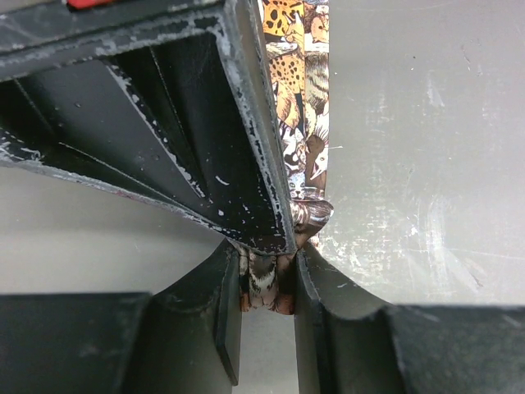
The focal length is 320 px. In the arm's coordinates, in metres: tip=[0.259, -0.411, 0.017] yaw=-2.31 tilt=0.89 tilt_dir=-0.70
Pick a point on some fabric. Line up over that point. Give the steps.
Fabric: at (296, 29)
Going straight down, the gripper lands at: (268, 238)
Offset right in the image ≈ 0.013 m
Offset up in the image ≈ 0.094 m
Image right, in the arm's axes = (cos(yaw), sin(yaw)) = (cos(-2.31), sin(-2.31)) = (-0.674, -0.739)
Image up, in the arm's axes = (-sin(yaw), cos(yaw)) = (0.739, -0.674)
Move = offset right * image right + offset up * image up = 0.013 * (-0.674, -0.739) + 0.094 * (0.739, -0.674) = (0.061, -0.073) m
Target = tip + move = (0.259, -0.411) + (0.061, -0.073) = (0.320, -0.484) m
Length of the move = sqrt(0.061^2 + (-0.073)^2) = 0.095 m
Lined up already (within 0.02 m)? 0.095 >= 0.02, so no
